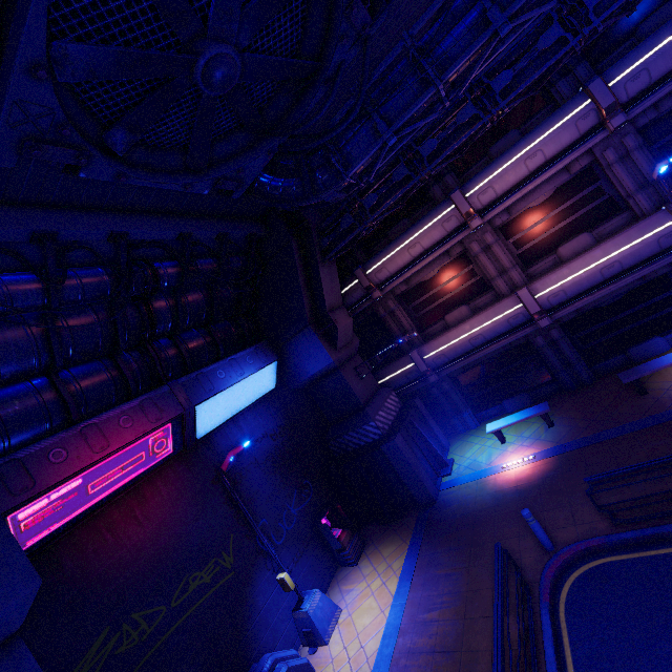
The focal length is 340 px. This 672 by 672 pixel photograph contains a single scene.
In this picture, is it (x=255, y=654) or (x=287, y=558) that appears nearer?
(x=255, y=654)

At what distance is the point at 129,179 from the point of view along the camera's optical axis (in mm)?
6000

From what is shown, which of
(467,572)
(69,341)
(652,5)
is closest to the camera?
(69,341)

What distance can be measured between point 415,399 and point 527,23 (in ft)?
42.4

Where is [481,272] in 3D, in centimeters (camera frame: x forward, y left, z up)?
(1449, -627, 274)

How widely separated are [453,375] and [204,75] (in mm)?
14467

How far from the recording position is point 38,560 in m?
7.20

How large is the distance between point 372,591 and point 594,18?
1705 cm

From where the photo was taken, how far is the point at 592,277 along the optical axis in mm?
11969

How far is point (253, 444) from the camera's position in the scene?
1262 cm

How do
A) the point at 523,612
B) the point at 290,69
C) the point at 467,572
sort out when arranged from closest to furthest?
1. the point at 290,69
2. the point at 523,612
3. the point at 467,572

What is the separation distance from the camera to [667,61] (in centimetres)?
991

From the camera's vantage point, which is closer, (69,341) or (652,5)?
(69,341)

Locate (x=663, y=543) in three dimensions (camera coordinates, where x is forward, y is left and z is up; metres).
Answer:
(6.94, -6.75, -4.28)

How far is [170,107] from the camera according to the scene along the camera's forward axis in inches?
231

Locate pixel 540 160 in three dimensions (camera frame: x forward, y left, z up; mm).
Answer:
(11828, -7189, 6191)

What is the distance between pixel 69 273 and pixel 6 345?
76.5 inches

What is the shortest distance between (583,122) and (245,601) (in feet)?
59.8

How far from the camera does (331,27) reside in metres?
6.00

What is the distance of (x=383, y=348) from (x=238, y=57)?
13786 millimetres

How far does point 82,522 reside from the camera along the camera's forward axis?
7930 mm

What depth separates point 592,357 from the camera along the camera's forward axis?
13.7 metres

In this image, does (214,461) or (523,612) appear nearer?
(523,612)
